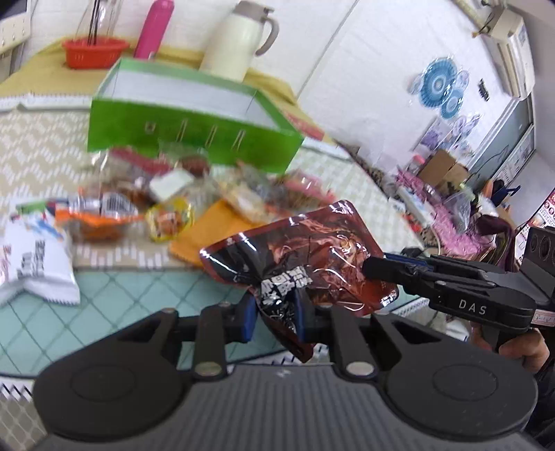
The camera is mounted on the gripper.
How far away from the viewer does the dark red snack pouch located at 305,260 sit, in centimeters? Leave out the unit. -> 18.7
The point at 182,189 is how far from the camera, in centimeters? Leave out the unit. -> 20.7
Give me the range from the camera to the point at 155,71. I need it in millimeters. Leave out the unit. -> 340
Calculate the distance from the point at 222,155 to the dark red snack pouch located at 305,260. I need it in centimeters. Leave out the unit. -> 19.4
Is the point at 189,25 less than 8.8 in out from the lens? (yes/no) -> no
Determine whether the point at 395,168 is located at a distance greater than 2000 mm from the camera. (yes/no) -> no
